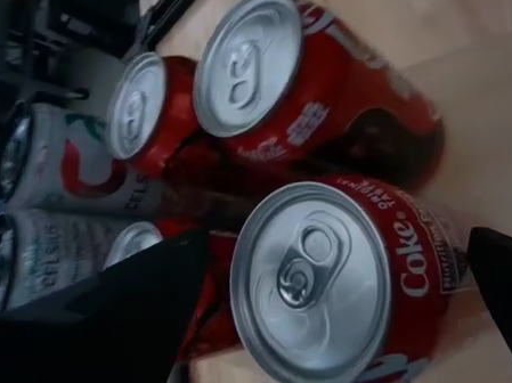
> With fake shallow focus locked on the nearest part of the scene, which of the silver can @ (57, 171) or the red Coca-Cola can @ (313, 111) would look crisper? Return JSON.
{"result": "the red Coca-Cola can"}
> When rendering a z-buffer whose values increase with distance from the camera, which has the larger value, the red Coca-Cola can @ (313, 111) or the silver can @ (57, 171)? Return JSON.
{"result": "the silver can"}
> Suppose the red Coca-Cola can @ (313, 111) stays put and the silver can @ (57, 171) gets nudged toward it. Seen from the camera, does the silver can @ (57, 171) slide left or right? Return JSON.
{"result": "right"}
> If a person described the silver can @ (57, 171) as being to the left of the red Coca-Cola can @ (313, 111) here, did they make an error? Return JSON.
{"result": "no"}
